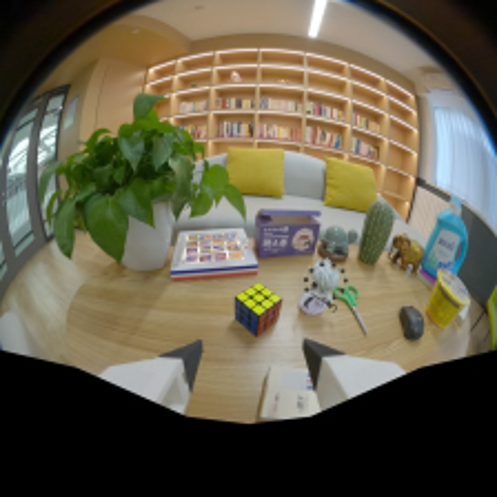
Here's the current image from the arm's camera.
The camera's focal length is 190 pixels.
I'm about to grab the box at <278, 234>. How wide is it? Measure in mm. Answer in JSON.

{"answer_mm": 106}

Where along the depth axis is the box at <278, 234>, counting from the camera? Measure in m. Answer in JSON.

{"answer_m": 0.455}

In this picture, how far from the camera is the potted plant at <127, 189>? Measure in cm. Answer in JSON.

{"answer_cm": 24.6}

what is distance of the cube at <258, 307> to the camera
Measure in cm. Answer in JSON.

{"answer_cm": 27.2}

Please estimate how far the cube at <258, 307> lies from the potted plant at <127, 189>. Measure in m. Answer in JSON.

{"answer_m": 0.268}

